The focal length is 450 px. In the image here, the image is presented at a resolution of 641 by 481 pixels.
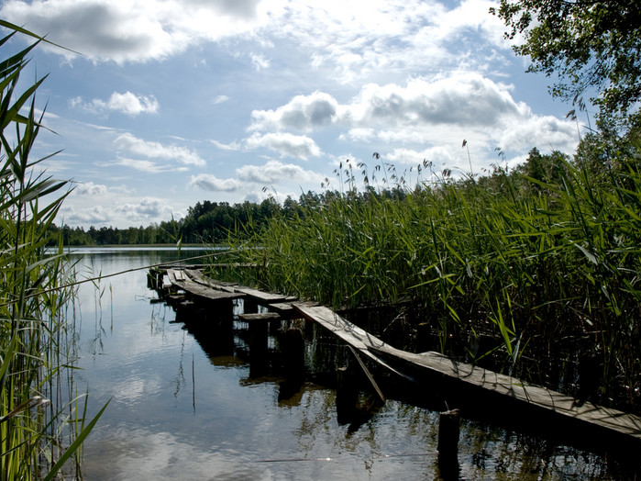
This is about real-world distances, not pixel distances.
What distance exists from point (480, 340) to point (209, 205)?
36132mm

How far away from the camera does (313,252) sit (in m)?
6.30

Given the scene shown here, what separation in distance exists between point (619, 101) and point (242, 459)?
1508 cm

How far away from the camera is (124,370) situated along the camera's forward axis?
223 inches

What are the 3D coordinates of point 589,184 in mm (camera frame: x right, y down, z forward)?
(1830, -378, 3095)

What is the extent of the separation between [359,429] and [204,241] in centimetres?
723

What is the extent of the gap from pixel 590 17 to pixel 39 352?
1474 centimetres

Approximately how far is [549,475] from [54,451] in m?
3.45

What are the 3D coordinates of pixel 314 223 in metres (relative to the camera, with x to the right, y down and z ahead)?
(-0.08, -0.24, 6.43)

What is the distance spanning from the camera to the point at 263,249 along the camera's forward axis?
27.7ft

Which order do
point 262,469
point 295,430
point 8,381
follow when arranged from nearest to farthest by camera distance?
point 8,381
point 262,469
point 295,430

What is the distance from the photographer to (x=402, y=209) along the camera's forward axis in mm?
5774

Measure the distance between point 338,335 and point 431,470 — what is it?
163 centimetres

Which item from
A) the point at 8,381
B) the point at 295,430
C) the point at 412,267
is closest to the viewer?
the point at 8,381

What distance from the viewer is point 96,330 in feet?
26.2

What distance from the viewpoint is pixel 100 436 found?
12.2ft

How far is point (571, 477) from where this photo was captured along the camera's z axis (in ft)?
9.41

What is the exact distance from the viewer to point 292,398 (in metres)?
4.48

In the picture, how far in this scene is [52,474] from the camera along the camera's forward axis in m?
1.32

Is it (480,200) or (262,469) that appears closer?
(262,469)

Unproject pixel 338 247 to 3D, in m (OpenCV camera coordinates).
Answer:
(0.24, 0.09, 5.91)

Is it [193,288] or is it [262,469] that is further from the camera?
[193,288]
